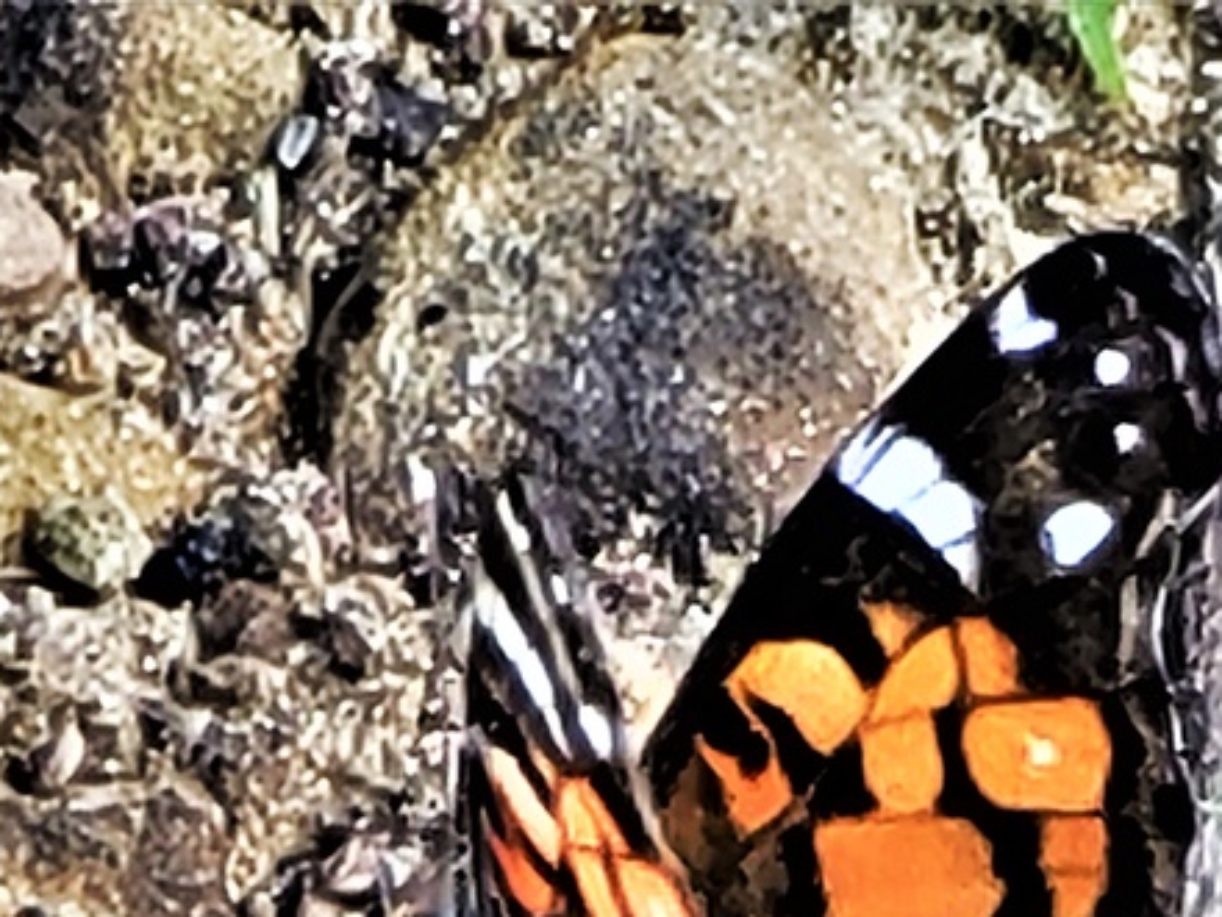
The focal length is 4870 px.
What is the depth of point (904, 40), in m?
0.155
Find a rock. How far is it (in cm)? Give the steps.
Position in the image: (645, 293)
Edges: (340, 409), (906, 193)
Size in pixels = √((906 - 340)² + (409 - 193)²) = 606 px
Real size ≈ 1.9 cm
Depth = focal length · real size / size in pixels = 4870 · 1.9 / 606 = 15.3 cm
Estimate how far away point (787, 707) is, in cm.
14.7
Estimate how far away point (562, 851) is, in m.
0.129
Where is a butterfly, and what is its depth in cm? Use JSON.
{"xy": [870, 885], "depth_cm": 14.8}
